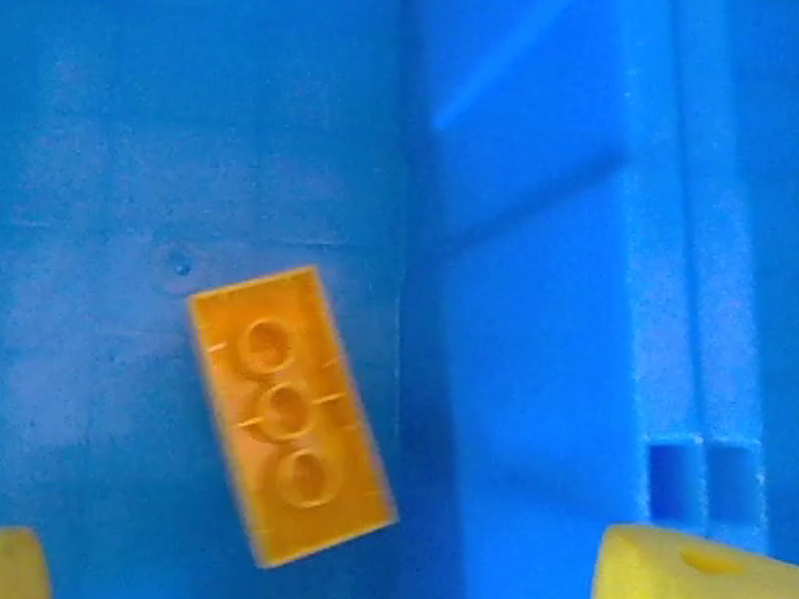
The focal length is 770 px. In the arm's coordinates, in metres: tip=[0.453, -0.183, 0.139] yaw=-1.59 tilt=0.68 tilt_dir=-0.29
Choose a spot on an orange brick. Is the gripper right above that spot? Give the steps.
Orange brick: pixel (288, 410)
Going straight down, the gripper lands at: (238, 505)
Offset right in the picture ≈ 0.013 m
Offset up in the picture ≈ 0.022 m
Picture right, in the arm's axes = (cos(yaw), sin(yaw)) = (cos(-1.59), sin(-1.59)) = (-0.019, -1.000)
Picture up, in the arm's axes = (-sin(yaw), cos(yaw)) = (1.000, -0.019)
Move = offset right · picture right + offset up · picture up = 0.013 · (-0.019, -1.000) + 0.022 · (1.000, -0.019) = (0.022, -0.013) m
New position = tip + move = (0.453, -0.183) + (0.022, -0.013) = (0.475, -0.196) m
Length of the move = √(0.022² + (-0.013)²) = 0.026 m
Lined up (within 0.02 m)? 0.026 ≥ 0.02, so no
